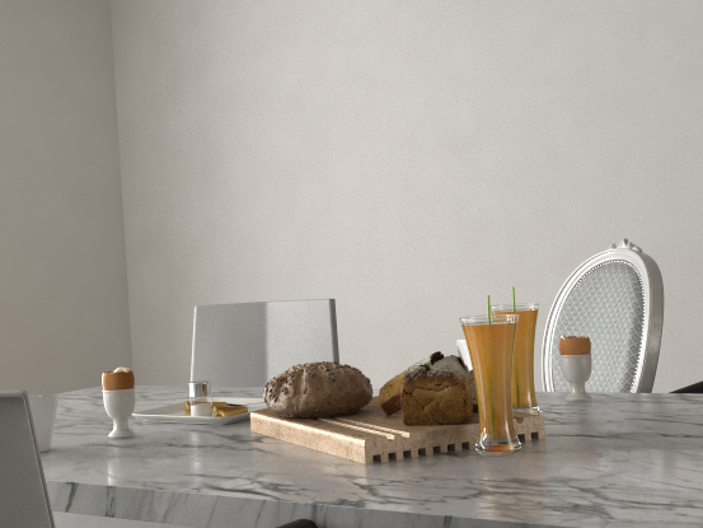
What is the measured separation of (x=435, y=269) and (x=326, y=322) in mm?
1971

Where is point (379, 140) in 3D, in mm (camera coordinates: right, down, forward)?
(114, -512, 4690)

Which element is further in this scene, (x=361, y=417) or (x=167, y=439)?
(x=167, y=439)

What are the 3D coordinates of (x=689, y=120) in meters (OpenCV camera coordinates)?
(1.17, -0.50, 4.02)

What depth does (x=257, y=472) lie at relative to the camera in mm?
1339

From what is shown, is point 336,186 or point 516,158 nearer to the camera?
point 516,158

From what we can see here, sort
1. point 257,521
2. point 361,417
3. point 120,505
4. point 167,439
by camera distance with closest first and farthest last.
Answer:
point 257,521 < point 120,505 < point 361,417 < point 167,439

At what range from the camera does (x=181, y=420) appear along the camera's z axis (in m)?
1.80

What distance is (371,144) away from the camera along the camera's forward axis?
4711 mm

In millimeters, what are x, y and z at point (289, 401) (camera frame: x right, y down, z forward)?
(-86, 188, 1546)

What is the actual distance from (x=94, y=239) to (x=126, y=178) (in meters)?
0.36

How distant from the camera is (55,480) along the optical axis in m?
1.36

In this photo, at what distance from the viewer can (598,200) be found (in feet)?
13.8

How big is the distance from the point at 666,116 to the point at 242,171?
191cm

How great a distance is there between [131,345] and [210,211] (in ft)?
2.72

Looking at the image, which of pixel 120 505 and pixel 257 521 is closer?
pixel 257 521

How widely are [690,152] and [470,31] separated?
0.98 meters

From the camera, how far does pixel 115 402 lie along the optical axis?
5.46 feet

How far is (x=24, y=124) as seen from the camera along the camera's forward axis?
4986 millimetres

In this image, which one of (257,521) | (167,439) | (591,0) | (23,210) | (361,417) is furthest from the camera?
(23,210)

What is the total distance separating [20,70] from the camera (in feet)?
16.3

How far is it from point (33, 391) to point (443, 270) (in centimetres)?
190

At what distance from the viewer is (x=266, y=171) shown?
16.4 feet
